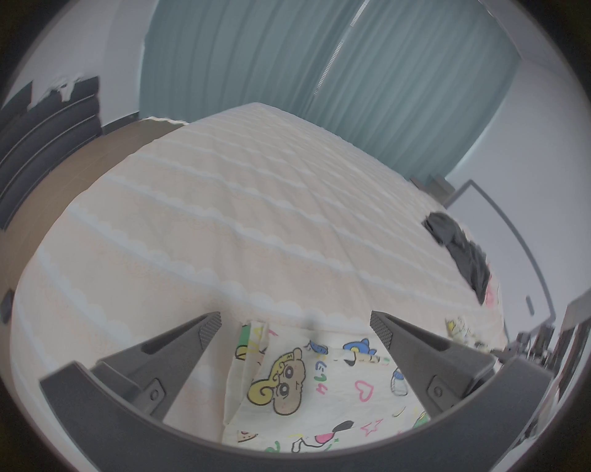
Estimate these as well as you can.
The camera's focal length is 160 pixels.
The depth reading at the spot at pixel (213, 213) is 187 millimeters.
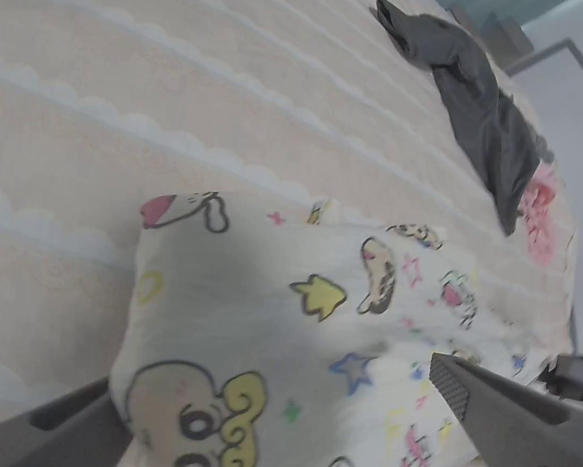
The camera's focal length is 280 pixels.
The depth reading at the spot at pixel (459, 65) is 425 millimeters.
